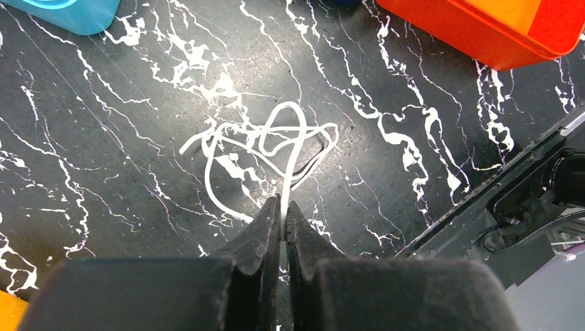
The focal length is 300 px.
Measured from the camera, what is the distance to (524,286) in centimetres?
35.9

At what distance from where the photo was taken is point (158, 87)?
250 mm

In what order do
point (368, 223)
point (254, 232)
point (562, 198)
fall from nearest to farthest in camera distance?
point (254, 232) → point (368, 223) → point (562, 198)

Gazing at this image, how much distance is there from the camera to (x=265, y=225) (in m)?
0.105

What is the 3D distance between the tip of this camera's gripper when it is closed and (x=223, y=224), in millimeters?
141

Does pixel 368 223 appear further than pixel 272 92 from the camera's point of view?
Yes

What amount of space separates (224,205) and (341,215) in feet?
0.378

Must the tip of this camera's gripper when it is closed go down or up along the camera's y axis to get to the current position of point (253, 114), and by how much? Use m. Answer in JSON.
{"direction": "up", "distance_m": 0.066}

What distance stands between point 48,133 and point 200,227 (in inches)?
5.67

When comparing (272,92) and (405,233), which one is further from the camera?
(405,233)

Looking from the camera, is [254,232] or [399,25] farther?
[399,25]

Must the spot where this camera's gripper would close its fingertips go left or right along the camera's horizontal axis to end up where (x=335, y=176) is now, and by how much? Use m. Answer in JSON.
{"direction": "right", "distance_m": 0.050}

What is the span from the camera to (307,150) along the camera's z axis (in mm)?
283

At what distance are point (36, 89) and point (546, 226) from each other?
0.534m

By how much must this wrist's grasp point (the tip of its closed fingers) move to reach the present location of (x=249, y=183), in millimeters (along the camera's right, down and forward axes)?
(-32, -4, 126)

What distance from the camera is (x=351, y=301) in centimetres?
3.1

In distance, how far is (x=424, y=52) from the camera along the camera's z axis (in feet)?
0.975

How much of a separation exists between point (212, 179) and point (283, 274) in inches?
4.58

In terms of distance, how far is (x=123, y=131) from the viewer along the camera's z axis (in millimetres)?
249

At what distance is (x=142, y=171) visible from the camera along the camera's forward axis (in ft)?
0.837

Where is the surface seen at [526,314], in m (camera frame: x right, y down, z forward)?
(0.295, 0.180, 0.364)

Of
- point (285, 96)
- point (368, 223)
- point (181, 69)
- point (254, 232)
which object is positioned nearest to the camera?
point (254, 232)

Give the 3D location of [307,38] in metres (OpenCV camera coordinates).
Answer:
(0.018, -0.119, 0.272)

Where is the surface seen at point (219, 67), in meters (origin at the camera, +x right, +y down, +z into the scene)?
(-0.059, -0.088, 0.259)

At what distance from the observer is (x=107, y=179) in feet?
0.820

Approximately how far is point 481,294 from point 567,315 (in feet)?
1.690

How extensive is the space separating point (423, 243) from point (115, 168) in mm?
314
